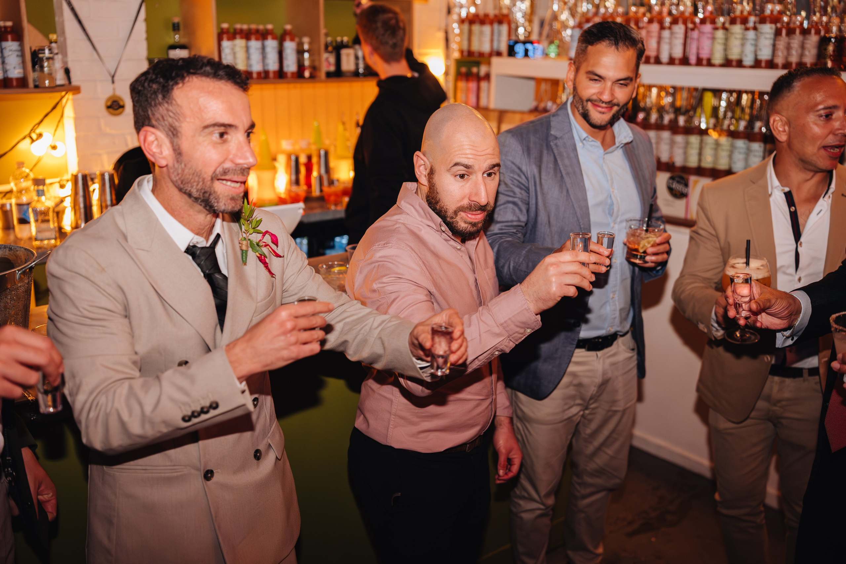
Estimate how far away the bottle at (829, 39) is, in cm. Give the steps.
Endpoints: (832, 17), (832, 67)
Actual span ≈ 18.2 cm
Apparent span = 67 − 17 = 50 px
Focal length ≈ 820 px
Distance = focal length × actual span / apparent span = 820 × 18.2 / 50 = 298.5 cm
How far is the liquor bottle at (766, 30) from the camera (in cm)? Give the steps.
Endpoints: (768, 0), (763, 68)
Actual span ≈ 25.7 cm
Apparent span = √((768 − 763)² + (68 − 0)²) = 68 px
Distance = focal length × actual span / apparent span = 820 × 25.7 / 68 = 309.9 cm
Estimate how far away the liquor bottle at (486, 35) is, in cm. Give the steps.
Endpoints: (486, 12), (486, 57)
Actual span ≈ 22.4 cm
Apparent span = 57 − 12 = 45 px
Distance = focal length × actual span / apparent span = 820 × 22.4 / 45 = 408.2 cm
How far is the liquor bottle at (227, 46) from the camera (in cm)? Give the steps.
Endpoints: (225, 22), (227, 64)
Actual span ≈ 18.1 cm
Apparent span = √((227 − 225)² + (64 − 22)²) = 42 px
Distance = focal length × actual span / apparent span = 820 × 18.1 / 42 = 353.4 cm
